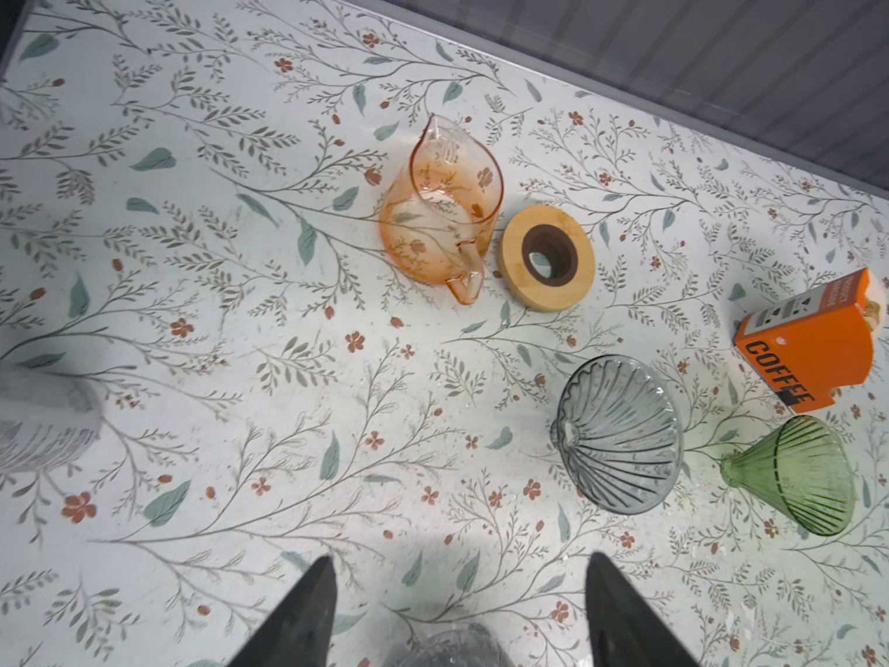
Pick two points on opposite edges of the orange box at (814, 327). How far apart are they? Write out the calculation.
True size ≈ 9.8 cm
Edge pixels: (800, 294), (839, 387)
Size in the image = √((839 - 800)² + (387 - 294)²) = 101 px
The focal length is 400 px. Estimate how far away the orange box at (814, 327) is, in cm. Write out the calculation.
Depth = focal length × true size / size in the image = 400 × 9.8 / 101 = 38.8 cm
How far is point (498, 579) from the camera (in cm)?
32.9
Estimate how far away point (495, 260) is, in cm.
39.1
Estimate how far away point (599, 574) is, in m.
0.09
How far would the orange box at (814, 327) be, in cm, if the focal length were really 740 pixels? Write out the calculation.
Depth = focal length × true size / size in the image = 740 × 9.8 / 101 = 71.8 cm
